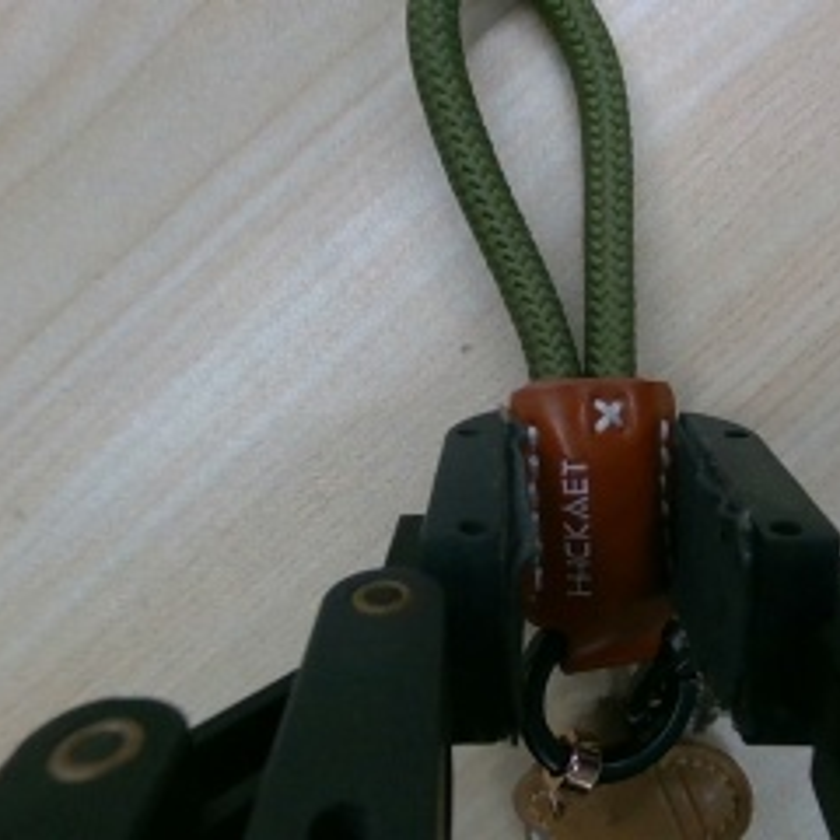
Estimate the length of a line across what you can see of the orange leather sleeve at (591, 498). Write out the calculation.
Actual span ≈ 3.5 cm
Edge pixels: (591, 379), (591, 666)
Span in pixels = 666 − 379 = 287 px
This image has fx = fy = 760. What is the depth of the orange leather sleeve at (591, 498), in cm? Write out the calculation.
Depth = focal length × actual span ÷ span in pixels = 760 × 3.5 ÷ 287 = 9.3 cm
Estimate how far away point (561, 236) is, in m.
0.117
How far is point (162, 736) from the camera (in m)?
0.057
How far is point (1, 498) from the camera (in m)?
0.124
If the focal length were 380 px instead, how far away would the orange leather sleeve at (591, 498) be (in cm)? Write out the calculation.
Depth = focal length × actual span ÷ span in pixels = 380 × 3.5 ÷ 287 = 4.6 cm
